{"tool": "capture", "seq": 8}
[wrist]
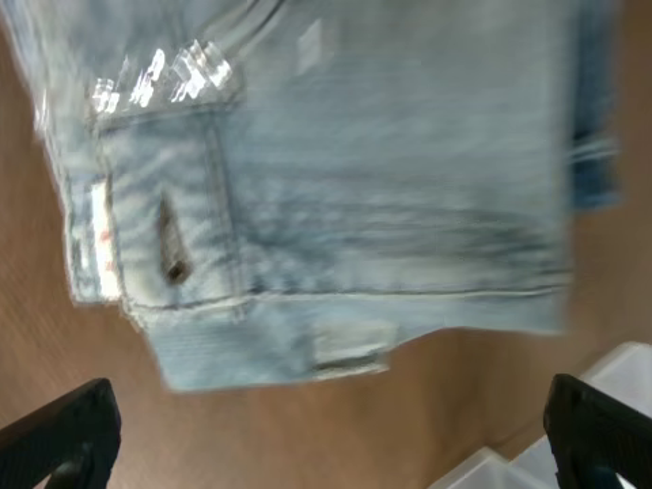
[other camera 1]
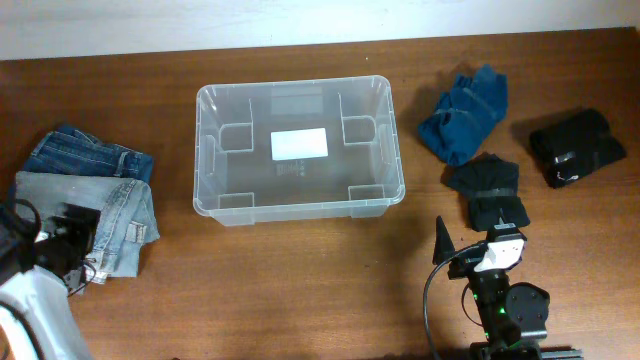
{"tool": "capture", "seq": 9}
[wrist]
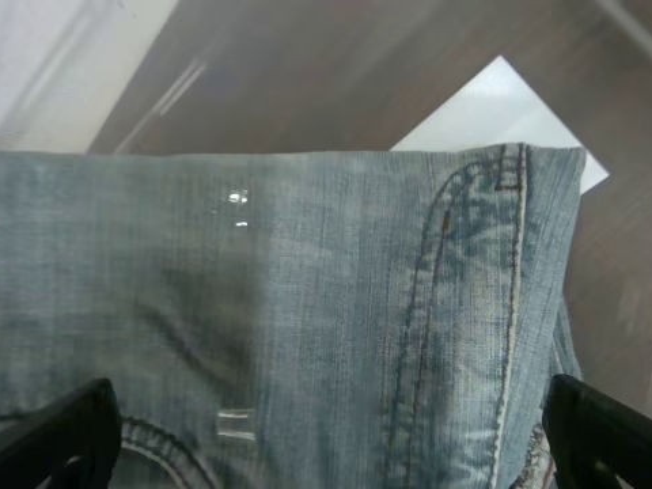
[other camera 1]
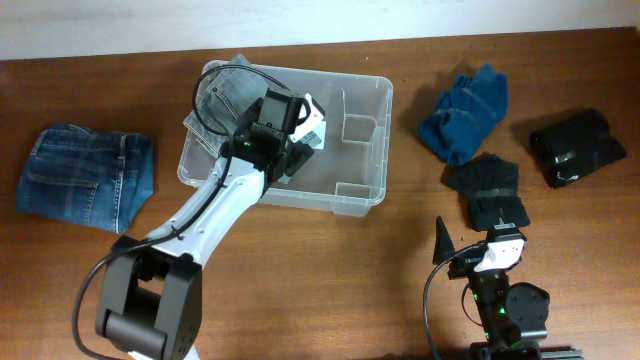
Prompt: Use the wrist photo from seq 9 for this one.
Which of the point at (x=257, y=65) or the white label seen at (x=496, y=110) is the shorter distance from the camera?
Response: white label seen at (x=496, y=110)

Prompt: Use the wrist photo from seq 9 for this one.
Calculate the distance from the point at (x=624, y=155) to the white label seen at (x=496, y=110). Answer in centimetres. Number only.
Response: 5.7

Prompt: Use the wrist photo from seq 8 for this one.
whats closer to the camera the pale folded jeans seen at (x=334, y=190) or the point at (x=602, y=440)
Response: point at (x=602, y=440)

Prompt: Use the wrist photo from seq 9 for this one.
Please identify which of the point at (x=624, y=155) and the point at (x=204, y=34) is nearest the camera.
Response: point at (x=624, y=155)

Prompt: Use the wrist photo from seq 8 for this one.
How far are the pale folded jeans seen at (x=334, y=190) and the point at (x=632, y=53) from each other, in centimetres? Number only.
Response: 28.6

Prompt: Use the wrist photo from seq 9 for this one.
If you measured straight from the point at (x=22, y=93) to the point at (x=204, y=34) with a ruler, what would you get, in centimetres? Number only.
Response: 13.9

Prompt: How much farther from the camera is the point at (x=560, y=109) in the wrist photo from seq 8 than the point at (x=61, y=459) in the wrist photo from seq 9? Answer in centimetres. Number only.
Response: 9.8

